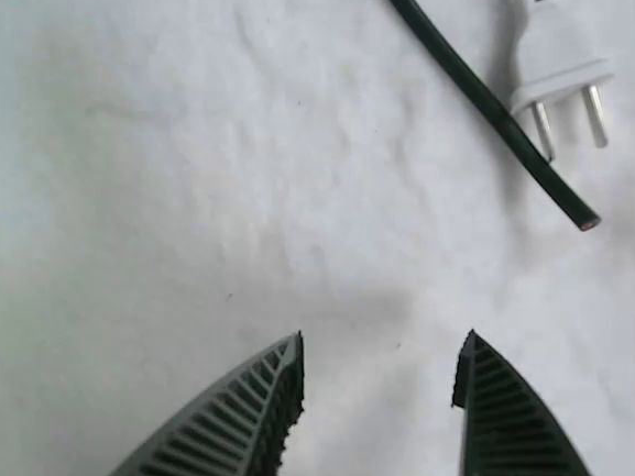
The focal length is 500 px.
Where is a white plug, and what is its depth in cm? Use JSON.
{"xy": [555, 63], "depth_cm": 11.9}
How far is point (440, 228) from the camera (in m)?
0.137
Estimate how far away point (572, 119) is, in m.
0.127
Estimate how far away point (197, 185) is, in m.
0.148
